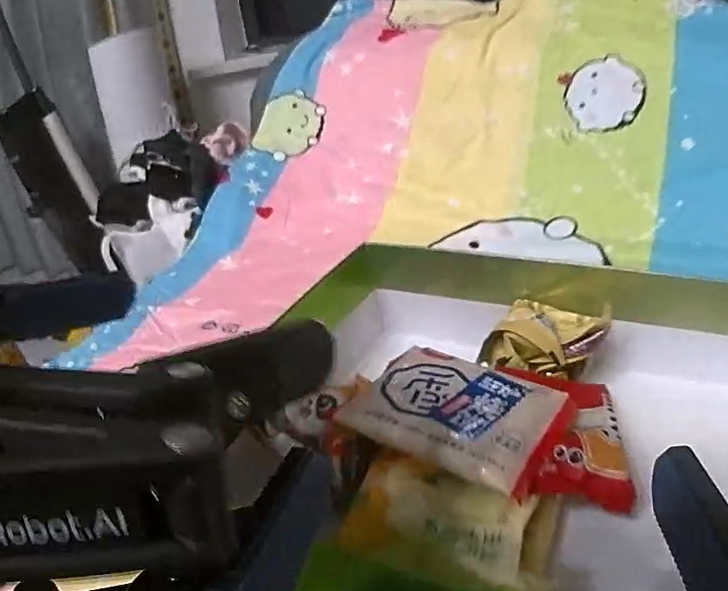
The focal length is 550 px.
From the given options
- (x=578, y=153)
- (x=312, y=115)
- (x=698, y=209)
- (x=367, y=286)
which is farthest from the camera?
(x=312, y=115)

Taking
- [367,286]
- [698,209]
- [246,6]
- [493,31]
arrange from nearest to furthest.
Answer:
[367,286]
[698,209]
[493,31]
[246,6]

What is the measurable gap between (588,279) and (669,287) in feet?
0.149

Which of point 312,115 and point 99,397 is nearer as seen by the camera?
point 99,397

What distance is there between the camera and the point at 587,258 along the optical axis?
41.6 cm

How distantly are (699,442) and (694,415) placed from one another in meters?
0.022

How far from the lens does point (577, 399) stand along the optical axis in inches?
10.09

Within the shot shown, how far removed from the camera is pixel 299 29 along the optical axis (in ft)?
4.088

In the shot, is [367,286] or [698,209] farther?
[698,209]

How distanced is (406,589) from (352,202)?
1.375 feet

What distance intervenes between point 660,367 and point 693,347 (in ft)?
0.080

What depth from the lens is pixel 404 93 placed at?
533 mm

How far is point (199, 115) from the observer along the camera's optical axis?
1314mm

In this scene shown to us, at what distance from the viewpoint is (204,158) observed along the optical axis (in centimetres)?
64.5

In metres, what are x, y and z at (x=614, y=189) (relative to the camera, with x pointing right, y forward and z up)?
(0.216, 0.441, 0.095)

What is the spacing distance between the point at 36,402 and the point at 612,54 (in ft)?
1.683

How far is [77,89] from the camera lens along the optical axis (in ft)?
4.212

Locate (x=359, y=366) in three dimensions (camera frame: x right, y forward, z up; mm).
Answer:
(-3, 359, -46)

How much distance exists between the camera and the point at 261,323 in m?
0.425

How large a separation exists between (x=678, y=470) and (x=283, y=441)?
0.195 metres

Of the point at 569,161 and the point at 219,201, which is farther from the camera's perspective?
the point at 219,201

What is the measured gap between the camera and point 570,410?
0.783 feet

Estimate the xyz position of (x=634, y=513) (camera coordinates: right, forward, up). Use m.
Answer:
(0.122, 0.221, -0.103)
